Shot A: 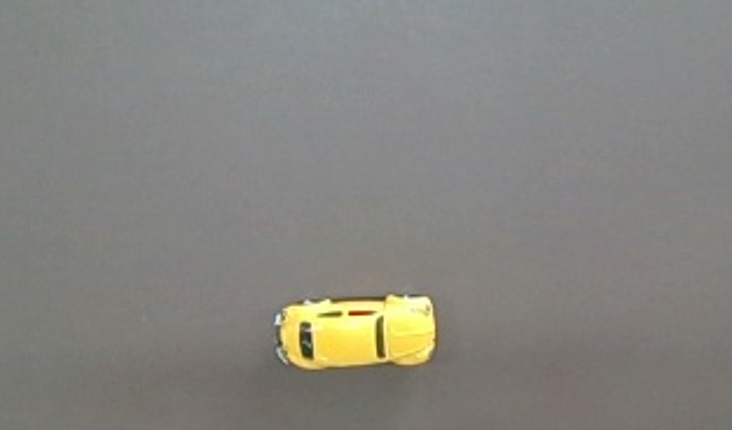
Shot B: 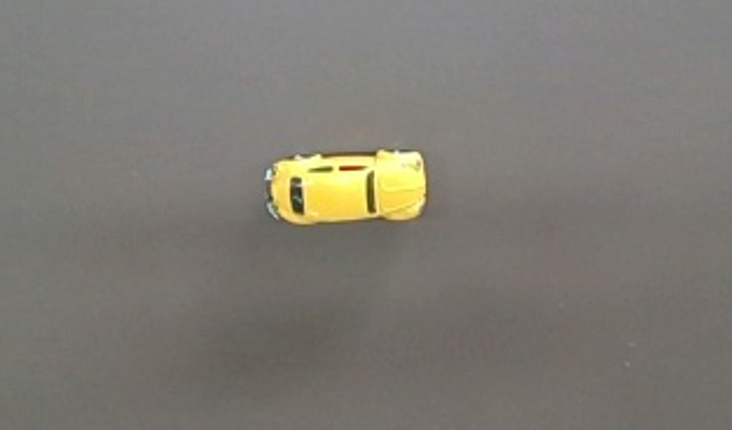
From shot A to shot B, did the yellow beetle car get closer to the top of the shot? yes
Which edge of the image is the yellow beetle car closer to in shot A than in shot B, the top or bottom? bottom
